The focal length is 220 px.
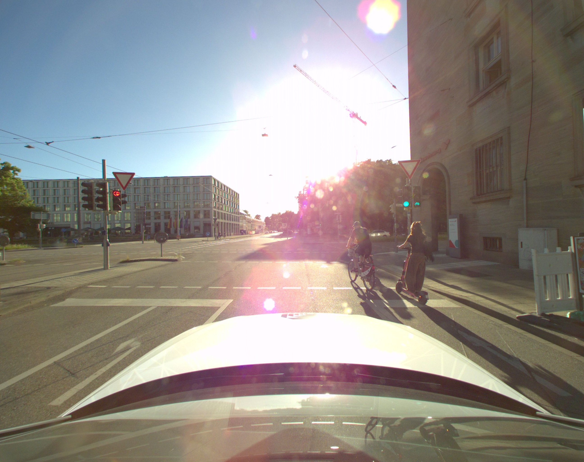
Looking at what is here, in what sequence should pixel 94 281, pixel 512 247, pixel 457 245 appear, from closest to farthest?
pixel 94 281 → pixel 512 247 → pixel 457 245

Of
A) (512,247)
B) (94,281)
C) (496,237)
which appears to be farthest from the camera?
(496,237)

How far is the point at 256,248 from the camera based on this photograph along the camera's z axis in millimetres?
19423

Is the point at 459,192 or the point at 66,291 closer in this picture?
the point at 66,291

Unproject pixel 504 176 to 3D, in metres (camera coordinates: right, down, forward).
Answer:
(7.44, -1.89, 7.81)

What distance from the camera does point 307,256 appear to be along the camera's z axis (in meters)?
13.7

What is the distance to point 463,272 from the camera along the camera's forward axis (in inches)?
280

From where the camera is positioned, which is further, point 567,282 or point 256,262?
point 256,262

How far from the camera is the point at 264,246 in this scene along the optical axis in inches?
865

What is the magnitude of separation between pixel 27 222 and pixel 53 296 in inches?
2008

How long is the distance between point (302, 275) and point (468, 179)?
8348mm

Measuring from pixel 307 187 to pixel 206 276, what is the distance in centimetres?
4574

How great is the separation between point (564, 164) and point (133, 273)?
46.3 feet

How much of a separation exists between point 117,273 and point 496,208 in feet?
47.1

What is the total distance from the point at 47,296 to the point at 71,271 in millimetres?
4735

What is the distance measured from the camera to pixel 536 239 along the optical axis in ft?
21.5

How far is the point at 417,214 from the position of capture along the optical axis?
44.7ft

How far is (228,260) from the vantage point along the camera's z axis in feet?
38.9

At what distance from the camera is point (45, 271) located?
928cm

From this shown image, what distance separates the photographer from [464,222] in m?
9.79

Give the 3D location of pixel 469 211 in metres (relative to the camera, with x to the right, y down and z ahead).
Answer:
(7.54, -0.76, 9.49)

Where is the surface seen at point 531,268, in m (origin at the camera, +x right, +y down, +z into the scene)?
(3.72, 0.60, 3.45)

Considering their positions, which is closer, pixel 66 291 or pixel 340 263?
pixel 66 291
